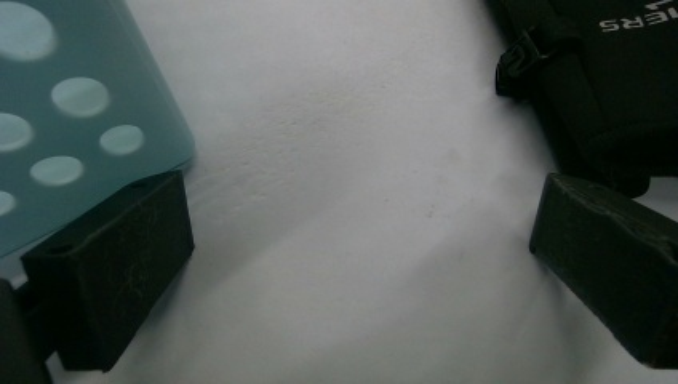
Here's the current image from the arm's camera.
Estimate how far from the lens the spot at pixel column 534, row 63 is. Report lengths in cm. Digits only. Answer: 9.8
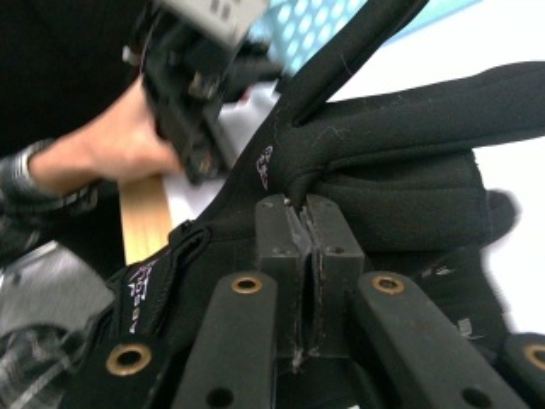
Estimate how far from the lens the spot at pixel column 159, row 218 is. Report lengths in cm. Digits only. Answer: 31.0
